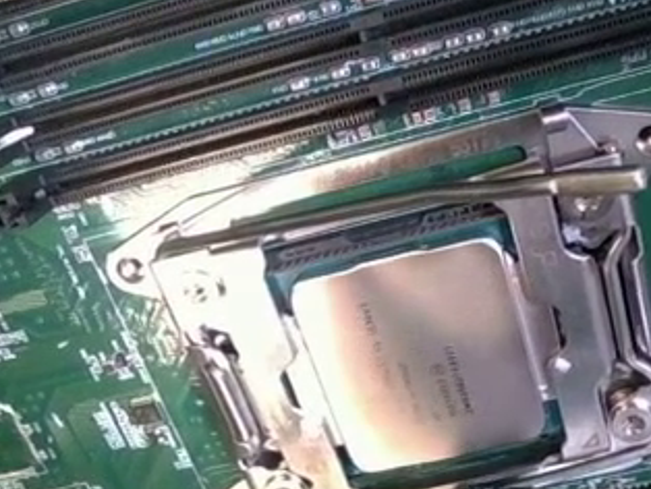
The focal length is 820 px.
From the camera's view, a person staring at the cpu hears 'look at the motherboard socket'. Which way do they turn, left or right?
right
From the camera's view, which side of the cpu should you push, right or left, to slide it away from the motherboard socket?
right
